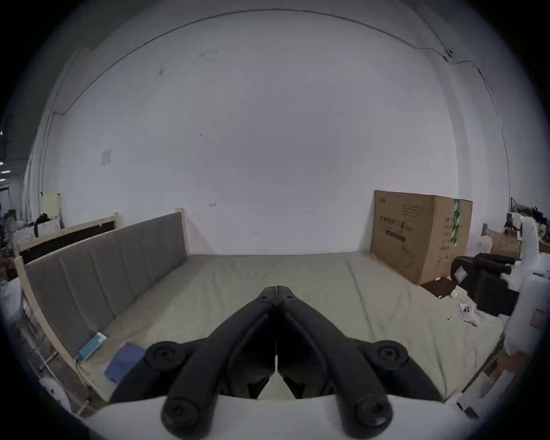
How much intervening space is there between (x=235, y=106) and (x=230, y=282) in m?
1.22

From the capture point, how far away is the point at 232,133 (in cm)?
105.8

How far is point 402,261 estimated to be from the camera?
2.599 feet

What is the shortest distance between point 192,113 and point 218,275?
4.060ft

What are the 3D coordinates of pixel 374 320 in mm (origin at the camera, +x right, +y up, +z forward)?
(386, -386, 478)

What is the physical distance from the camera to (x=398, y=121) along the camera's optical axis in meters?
1.00

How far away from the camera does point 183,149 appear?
107.2cm

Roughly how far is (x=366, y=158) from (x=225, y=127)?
110.2 cm

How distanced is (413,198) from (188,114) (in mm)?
1698

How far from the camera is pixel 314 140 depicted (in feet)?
3.51

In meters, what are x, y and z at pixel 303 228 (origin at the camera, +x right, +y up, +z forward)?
(0.206, -0.057, 1.189)

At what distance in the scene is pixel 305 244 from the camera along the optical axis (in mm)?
1210

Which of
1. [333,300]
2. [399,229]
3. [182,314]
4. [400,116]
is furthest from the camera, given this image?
[400,116]

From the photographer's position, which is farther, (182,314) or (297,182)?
(297,182)

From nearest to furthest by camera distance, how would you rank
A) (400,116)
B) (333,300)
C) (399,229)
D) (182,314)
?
(182,314) < (333,300) < (399,229) < (400,116)

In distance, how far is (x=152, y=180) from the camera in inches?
43.69

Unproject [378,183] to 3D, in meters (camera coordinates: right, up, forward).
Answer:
(0.829, 0.298, 1.124)

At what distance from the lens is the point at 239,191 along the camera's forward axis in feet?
3.73

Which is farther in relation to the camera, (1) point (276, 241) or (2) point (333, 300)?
(1) point (276, 241)

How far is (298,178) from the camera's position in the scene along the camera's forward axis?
112.3cm

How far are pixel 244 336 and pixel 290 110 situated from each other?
4.274 ft

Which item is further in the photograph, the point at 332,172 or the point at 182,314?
the point at 332,172

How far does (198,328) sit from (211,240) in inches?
31.50
